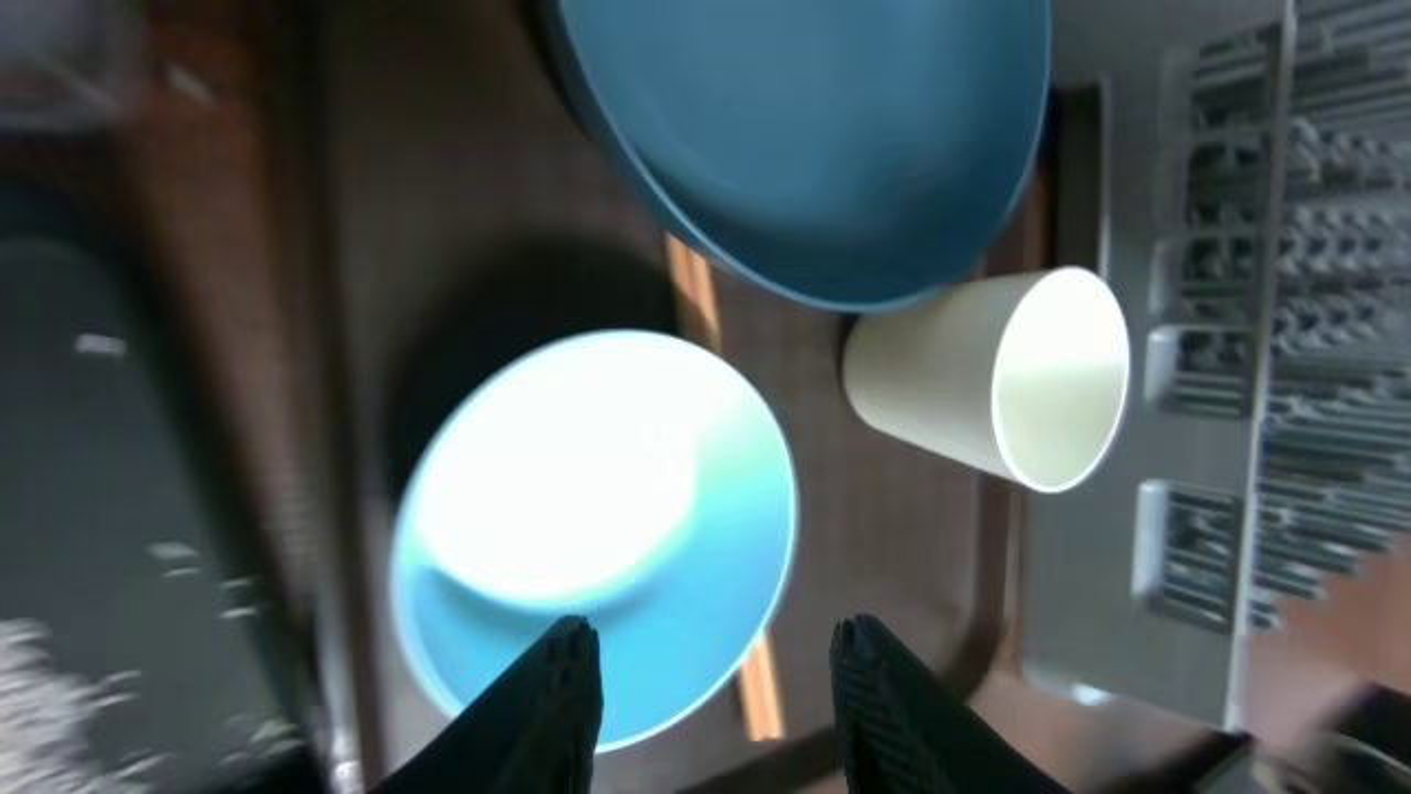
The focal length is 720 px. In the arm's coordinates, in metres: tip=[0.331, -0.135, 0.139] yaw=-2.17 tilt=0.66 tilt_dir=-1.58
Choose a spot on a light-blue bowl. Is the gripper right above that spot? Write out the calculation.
Light-blue bowl: at (594, 530)
Spot straight below the gripper: (454, 470)
Offset right in the picture ~ 0.046 m
Offset up in the picture ~ -0.027 m
Picture right, in the arm's axes = (cos(yaw), sin(yaw)) = (cos(-2.17), sin(-2.17)) = (-0.564, -0.826)
Picture up, in the arm's axes = (-sin(yaw), cos(yaw)) = (0.826, -0.564)
Move = offset right * picture right + offset up * picture up = 0.046 * (-0.564, -0.826) + (-0.027) * (0.826, -0.564) = (-0.048, -0.023) m
New position = tip + move = (0.331, -0.135) + (-0.048, -0.023) = (0.283, -0.158) m
Distance to move = sqrt((-0.048)**2 + (-0.023)**2) = 0.053 m
Lined up (within 0.02 m)? 0.053 >= 0.02, so no
